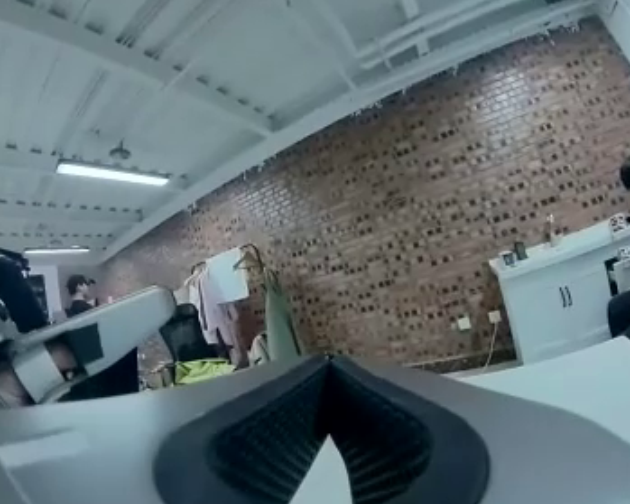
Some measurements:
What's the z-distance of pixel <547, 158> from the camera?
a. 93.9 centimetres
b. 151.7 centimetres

b

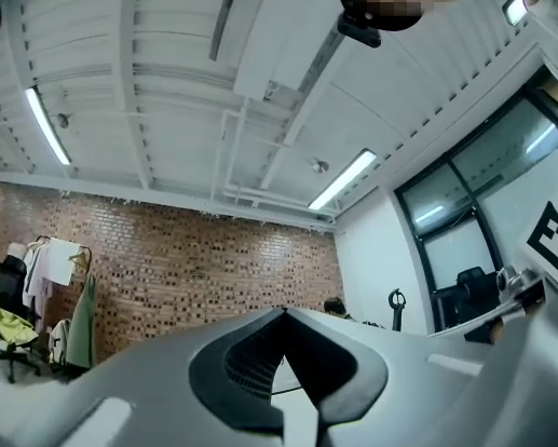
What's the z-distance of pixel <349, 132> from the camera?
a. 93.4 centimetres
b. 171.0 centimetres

b

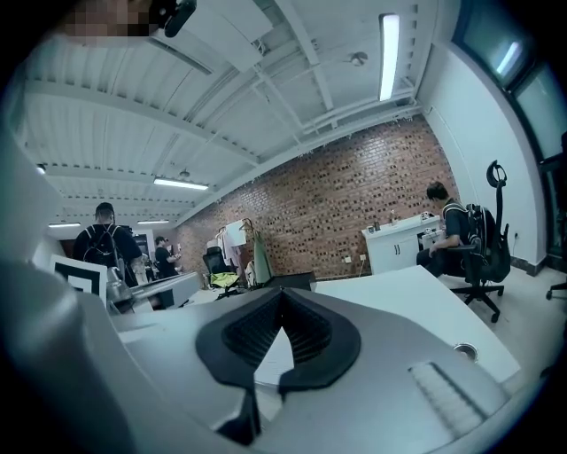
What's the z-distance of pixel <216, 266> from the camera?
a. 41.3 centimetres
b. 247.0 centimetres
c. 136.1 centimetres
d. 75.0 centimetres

b

